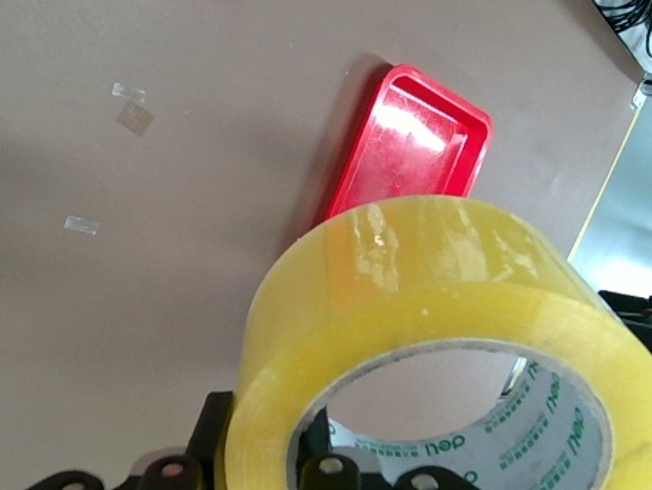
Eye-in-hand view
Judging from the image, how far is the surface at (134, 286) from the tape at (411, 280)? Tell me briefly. Looks like 0.519 m.
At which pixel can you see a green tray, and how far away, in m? This image doesn't seem to have a green tray in it.
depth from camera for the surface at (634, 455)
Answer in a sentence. I'd say 0.140 m.
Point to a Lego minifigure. I can't find the Lego minifigure in this picture.
